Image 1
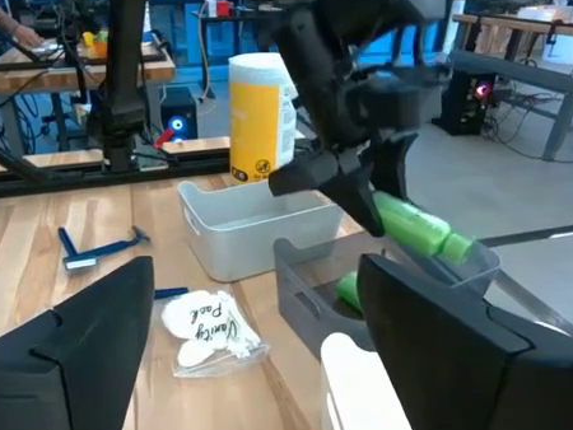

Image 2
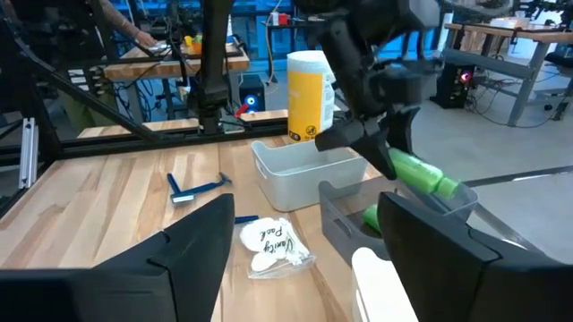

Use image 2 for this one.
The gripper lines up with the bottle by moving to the right.
